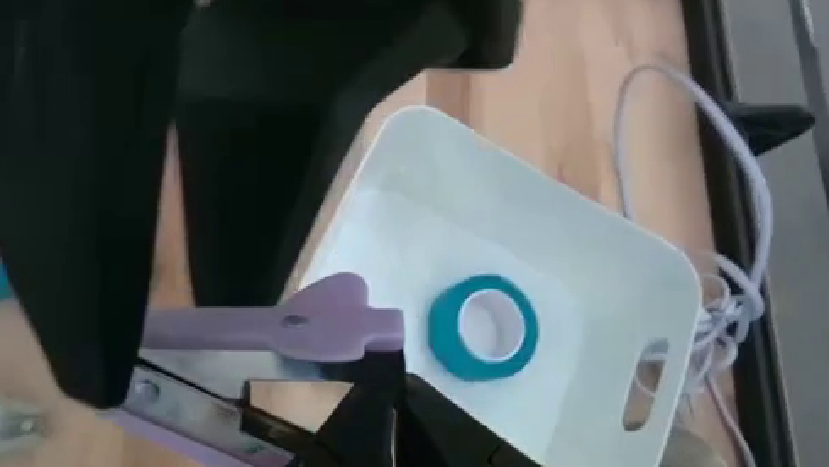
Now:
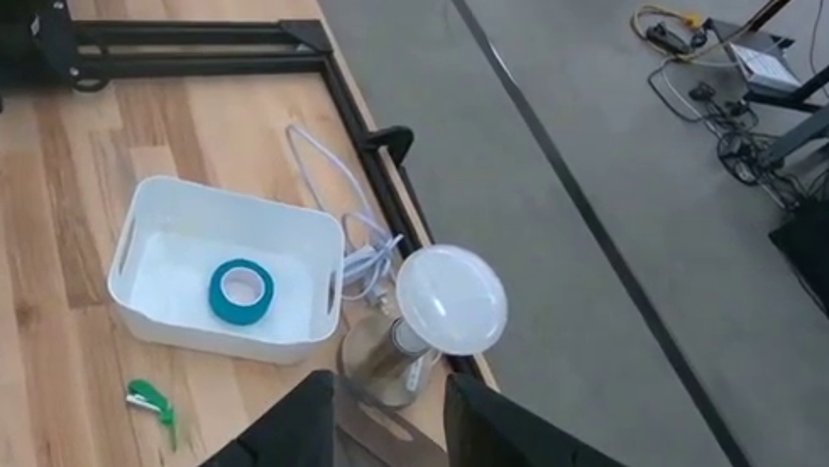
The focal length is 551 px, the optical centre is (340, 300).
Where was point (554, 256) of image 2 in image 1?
[779, 286]
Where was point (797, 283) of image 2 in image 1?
out of view
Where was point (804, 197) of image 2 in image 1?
out of view
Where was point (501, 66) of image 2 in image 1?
[802, 18]
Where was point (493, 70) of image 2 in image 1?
[788, 21]
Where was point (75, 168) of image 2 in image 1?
hidden
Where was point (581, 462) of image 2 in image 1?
on the gripper
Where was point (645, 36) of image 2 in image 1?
out of view
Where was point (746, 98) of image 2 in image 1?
out of view
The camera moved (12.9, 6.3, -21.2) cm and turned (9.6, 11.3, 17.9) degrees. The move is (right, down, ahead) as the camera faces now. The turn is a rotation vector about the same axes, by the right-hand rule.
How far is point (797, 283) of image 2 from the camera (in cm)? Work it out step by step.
Match in image 1: out of view, so can't triangulate
Estimated depth ≈ 238.6 cm
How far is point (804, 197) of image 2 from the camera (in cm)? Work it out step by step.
Match in image 1: out of view, so can't triangulate
Estimated depth ≈ 266.7 cm
